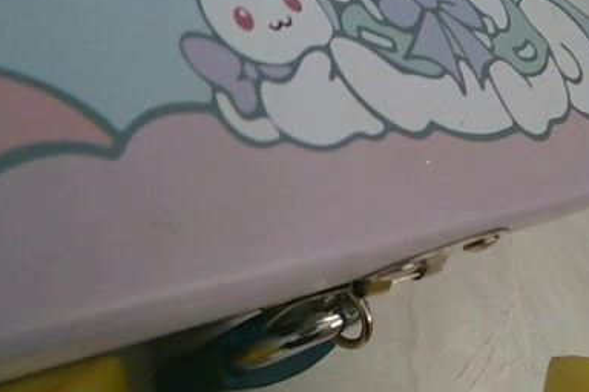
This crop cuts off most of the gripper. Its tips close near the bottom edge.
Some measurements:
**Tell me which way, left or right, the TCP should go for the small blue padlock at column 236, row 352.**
Left.

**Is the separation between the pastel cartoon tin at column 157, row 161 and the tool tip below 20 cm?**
Yes.

